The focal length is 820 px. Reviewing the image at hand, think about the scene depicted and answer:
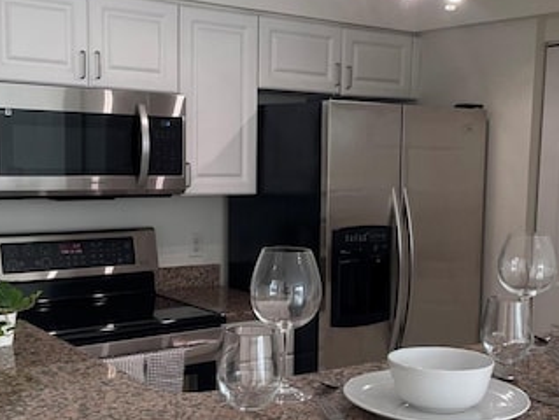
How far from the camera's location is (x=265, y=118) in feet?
11.4

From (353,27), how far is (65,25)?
1.36 meters

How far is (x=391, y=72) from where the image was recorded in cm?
393

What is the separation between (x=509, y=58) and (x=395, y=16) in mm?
577

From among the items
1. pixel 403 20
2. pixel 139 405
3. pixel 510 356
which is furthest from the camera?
pixel 403 20

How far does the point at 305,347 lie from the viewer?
3270 mm

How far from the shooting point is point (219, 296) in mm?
3478

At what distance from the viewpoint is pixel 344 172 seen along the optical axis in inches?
126

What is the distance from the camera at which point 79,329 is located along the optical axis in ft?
9.06

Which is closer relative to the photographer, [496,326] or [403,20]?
[496,326]

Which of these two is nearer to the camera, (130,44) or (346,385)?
(346,385)

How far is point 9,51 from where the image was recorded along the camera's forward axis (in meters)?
2.85

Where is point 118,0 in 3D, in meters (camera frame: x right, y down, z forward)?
(-0.59, -0.76, 3.08)

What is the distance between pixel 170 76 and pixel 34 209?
2.44ft

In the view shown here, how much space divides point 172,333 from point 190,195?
683mm

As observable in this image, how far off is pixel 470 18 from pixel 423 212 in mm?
951

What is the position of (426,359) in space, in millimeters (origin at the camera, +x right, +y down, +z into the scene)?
(220, 224, 1208)

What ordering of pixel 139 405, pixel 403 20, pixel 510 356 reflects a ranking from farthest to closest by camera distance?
pixel 403 20
pixel 510 356
pixel 139 405

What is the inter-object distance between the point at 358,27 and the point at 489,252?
47.0 inches

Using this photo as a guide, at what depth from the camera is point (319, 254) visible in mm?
3175

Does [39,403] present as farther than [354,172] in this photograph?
No

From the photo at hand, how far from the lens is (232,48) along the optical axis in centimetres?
338

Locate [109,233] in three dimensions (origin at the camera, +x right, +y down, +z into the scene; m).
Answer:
(-0.69, 0.10, 3.37)
